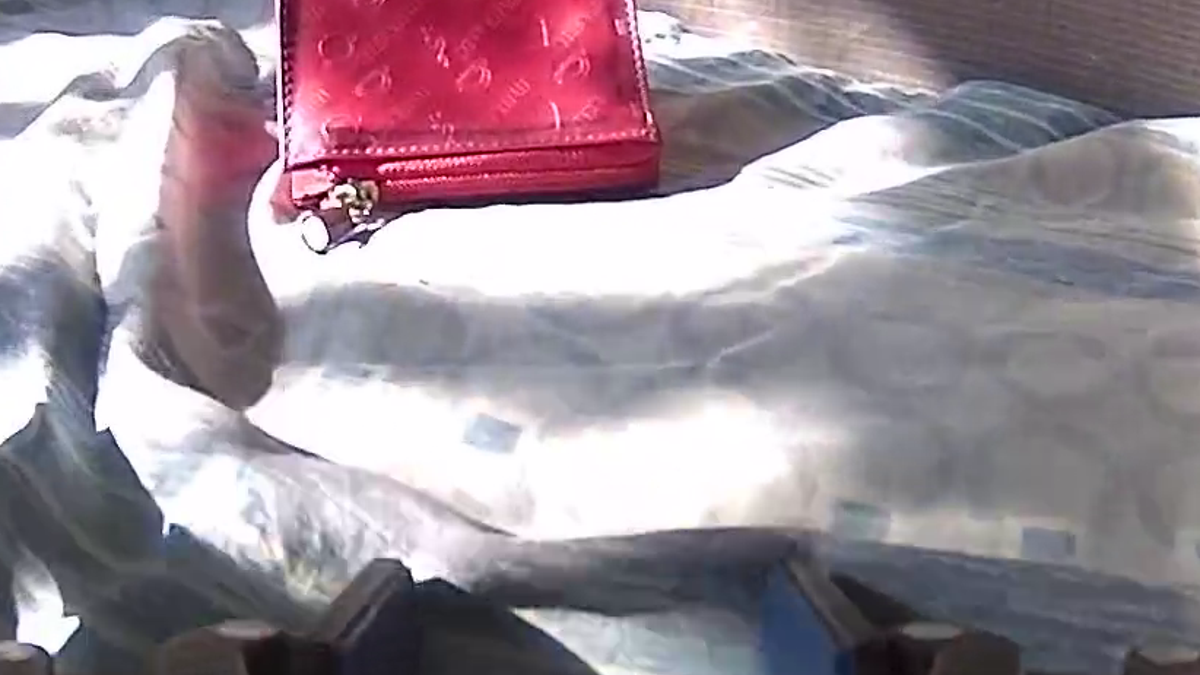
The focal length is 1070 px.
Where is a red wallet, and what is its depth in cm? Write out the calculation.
Location: (467, 78)
Endpoints: (281, 111), (639, 47)
Apparent size = √((639 - 281)² + (111 - 47)²) = 364 px
Real size ≈ 9.0 cm
Distance from the camera = focal length · real size / apparent size = 1070 · 9.0 / 364 = 26.5 cm
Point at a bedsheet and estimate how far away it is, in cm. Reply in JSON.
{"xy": [1085, 382], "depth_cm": 19.7}
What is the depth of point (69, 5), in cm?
37.4
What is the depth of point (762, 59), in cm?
32.3
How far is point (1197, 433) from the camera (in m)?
0.18
